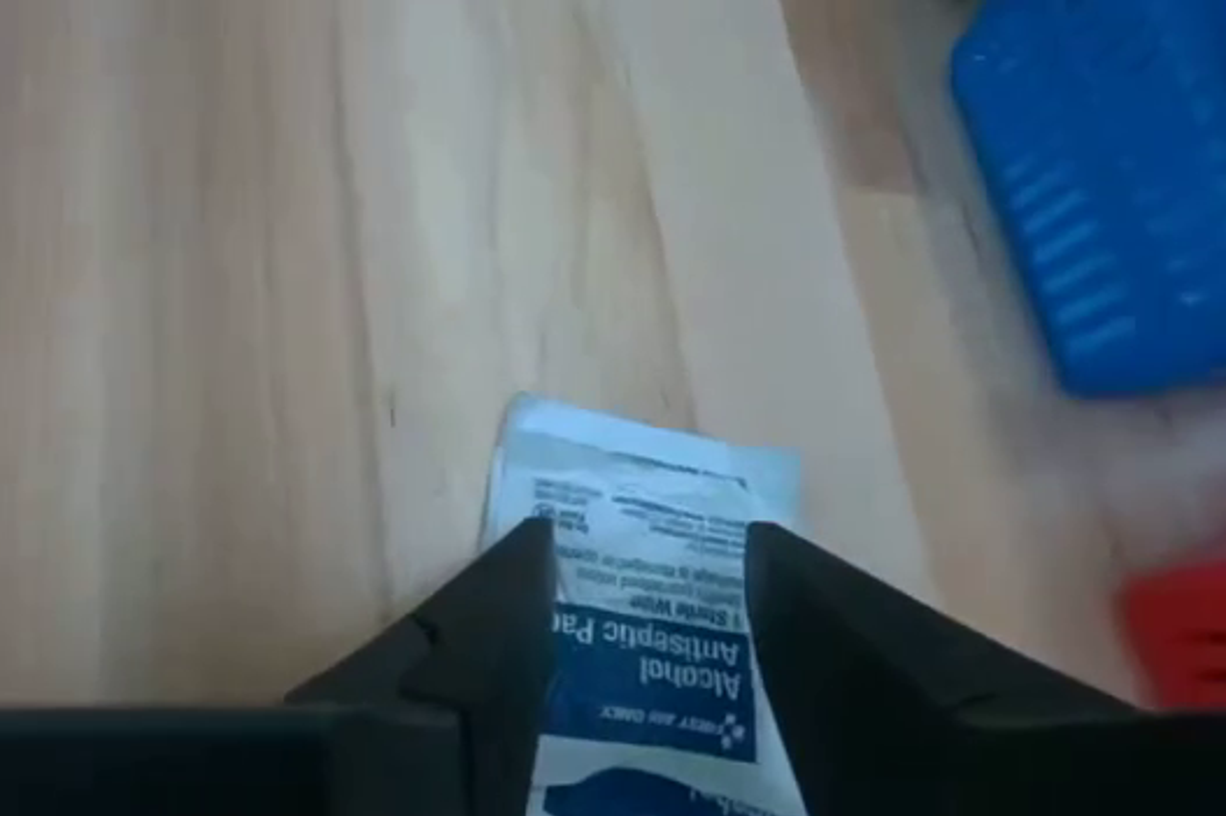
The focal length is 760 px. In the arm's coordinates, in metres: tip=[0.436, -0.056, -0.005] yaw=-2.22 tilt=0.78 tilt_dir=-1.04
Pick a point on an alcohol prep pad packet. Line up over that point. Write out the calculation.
Alcohol prep pad packet: at (633, 591)
Spot straight below the gripper: (624, 559)
Gap right in the image ~ 0.001 m
Gap up in the image ~ -0.005 m
Image right, in the arm's axes = (cos(yaw), sin(yaw)) = (cos(-2.22), sin(-2.22)) = (-0.605, -0.797)
Image up, in the arm's axes = (-sin(yaw), cos(yaw)) = (0.797, -0.605)
Move = gap right * image right + gap up * image up = 0.001 * (-0.605, -0.797) + (-0.005) * (0.797, -0.605) = (-0.005, 0.002) m
New position = tip + move = (0.436, -0.056) + (-0.005, 0.002) = (0.431, -0.054) m
Length of the move = sqrt((-0.005)**2 + 0.002**2) = 0.005 m
Lined up before the move (within 0.02 m)? 0.005 < 0.02, so yes
